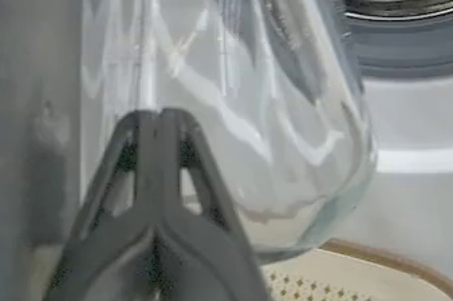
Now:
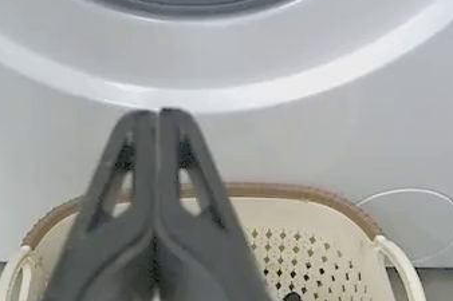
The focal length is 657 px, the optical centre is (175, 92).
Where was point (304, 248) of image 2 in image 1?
out of view
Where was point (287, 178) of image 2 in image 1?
[400, 249]
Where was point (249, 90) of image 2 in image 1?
[384, 155]
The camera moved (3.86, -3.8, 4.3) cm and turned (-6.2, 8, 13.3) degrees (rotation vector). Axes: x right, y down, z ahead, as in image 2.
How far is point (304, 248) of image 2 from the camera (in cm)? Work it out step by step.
Match in image 1: out of view, so can't triangulate
Depth by eye ≈ 59.1 cm
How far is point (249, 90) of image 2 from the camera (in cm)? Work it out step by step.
Match in image 1: (384, 155)
Lens distortion: small
With the camera's turn undone = (384, 155) rotated by (6.2, -8, -13.3) degrees = (288, 46)
Parallax in y = 46 - 90 = -44 px
Pixels from centre = 46 - 92 = -46 px
Depth = (focal length * move down - pixels from centre * move ahead) / parallax = (657 * (-3.8) - (-46) * 4.3) / (-44) = (-2496.6 - (-197.8)) / (-44) = -2298.8 / (-44) = 52.2 cm
